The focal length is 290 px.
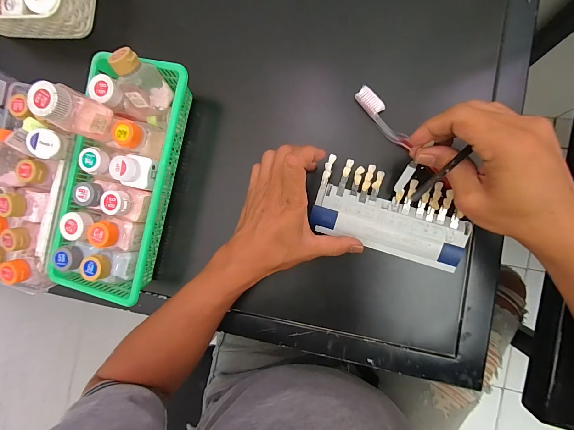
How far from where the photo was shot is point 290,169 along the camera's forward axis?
28.6 cm

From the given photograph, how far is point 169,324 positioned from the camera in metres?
0.335

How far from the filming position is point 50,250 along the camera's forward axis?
369 millimetres

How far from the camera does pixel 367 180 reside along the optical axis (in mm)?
333

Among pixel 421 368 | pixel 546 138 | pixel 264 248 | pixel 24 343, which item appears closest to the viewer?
pixel 546 138

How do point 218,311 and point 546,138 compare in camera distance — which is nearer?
point 546,138

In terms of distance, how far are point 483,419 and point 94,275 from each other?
130.5cm

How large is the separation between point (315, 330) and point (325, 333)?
0.013 m

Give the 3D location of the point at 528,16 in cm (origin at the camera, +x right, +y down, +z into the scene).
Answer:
(27.6, -22.7, 32.6)

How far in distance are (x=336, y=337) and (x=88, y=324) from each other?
805 mm

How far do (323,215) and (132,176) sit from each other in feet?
0.770

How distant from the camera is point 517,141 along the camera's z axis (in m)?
0.199

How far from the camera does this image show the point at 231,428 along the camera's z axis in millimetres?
337

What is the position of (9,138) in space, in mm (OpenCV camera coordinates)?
(-339, -93, 349)

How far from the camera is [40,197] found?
37.7 centimetres

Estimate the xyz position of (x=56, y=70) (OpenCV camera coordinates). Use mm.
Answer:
(-440, -276, 544)

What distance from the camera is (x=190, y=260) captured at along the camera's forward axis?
1.575ft

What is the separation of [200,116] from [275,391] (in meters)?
0.387

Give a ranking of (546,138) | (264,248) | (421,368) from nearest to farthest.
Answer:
(546,138) → (264,248) → (421,368)

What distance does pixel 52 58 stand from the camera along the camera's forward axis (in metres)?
0.521

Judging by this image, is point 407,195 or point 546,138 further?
point 407,195

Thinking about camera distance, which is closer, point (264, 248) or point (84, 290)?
point (264, 248)

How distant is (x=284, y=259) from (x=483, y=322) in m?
0.241
